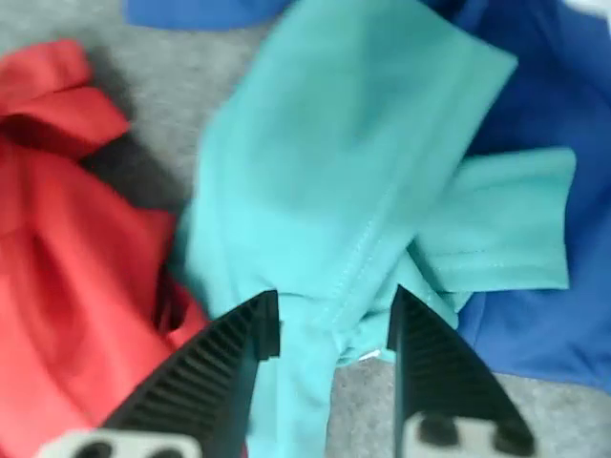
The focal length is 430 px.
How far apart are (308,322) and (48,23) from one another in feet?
0.604

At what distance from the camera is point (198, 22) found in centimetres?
18.6

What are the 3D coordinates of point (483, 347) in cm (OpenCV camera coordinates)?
(7.5, 4.9, 18.0)

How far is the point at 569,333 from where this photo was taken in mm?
170

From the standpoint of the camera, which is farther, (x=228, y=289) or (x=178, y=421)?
(x=228, y=289)

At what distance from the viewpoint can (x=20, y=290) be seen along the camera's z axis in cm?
16.0

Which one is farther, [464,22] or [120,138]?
[120,138]

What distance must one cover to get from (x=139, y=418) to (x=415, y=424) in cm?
5.1

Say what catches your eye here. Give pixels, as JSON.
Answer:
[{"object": "teal shirt", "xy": [352, 143]}]

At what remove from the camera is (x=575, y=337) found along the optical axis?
170 mm

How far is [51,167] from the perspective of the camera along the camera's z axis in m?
0.173

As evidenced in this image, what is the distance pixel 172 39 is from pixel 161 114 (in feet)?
0.108

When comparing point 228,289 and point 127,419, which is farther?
point 228,289

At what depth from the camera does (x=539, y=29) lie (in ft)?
0.534

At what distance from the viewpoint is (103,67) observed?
201 mm

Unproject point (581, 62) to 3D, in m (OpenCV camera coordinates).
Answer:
(0.104, -0.063, 0.161)

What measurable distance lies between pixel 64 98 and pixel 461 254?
17.7 centimetres

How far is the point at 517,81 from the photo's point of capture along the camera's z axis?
168 mm
